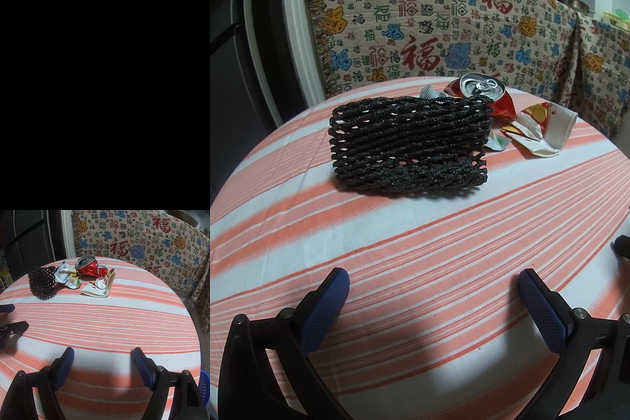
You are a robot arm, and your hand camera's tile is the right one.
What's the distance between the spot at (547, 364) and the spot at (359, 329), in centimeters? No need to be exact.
12 cm
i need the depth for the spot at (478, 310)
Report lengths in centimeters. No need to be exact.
10 cm
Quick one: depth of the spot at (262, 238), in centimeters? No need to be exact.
14 cm
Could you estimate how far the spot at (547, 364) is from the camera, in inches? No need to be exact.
3 in
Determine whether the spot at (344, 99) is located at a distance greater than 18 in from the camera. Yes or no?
no
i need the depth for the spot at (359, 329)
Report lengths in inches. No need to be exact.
4 in
